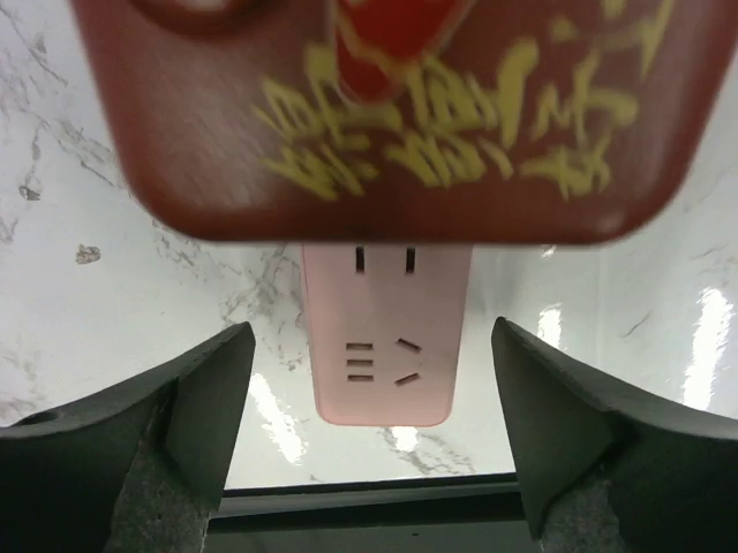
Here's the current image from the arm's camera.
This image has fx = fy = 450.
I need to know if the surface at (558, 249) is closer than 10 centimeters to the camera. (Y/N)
N

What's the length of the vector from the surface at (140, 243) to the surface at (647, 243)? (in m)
roughly 0.163 meters

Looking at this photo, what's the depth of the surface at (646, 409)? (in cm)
7.9 centimeters, roughly.

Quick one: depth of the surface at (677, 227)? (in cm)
I'd estimate 13.4 centimeters.

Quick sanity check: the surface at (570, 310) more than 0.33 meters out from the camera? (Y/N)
N

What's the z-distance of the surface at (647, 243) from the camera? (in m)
About 0.137 meters from the camera.

